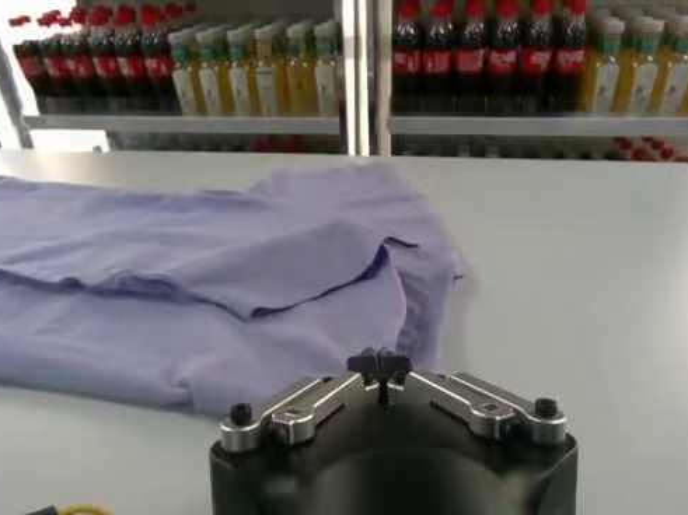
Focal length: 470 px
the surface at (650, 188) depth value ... 47.8cm
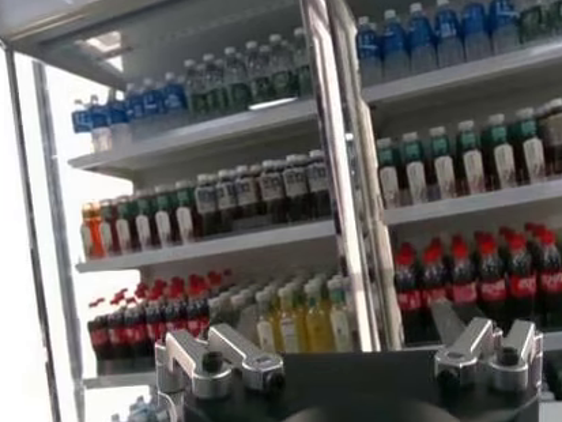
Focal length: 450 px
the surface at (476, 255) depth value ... 108.9cm
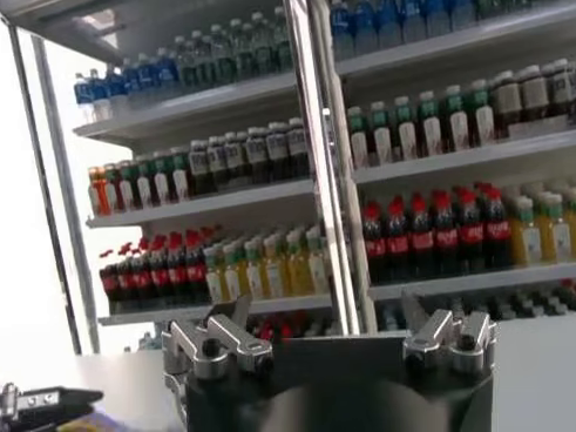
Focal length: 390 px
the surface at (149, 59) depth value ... 140.7cm
